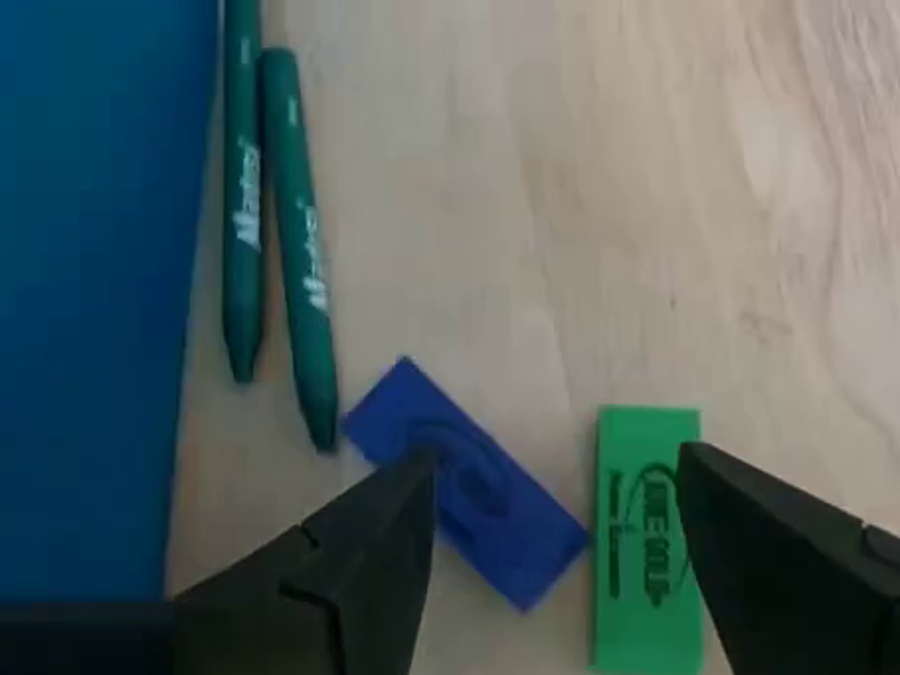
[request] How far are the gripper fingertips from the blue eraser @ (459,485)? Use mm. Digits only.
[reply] 17
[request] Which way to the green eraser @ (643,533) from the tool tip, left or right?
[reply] right
